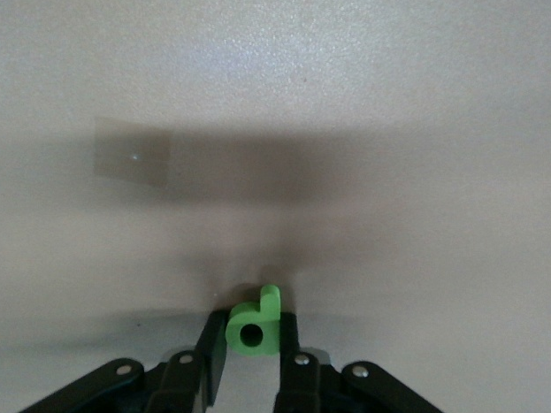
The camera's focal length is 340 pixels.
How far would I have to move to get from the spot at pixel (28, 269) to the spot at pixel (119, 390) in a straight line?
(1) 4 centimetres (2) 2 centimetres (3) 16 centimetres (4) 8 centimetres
(4) 8 centimetres
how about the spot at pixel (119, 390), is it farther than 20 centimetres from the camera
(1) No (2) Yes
(1) No
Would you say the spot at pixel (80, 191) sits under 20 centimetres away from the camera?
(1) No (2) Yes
(2) Yes
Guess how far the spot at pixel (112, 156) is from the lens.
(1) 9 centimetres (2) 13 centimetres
(2) 13 centimetres
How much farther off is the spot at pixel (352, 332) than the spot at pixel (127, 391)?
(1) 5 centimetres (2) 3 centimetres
(1) 5 centimetres
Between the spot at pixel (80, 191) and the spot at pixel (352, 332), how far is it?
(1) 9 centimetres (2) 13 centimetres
(2) 13 centimetres
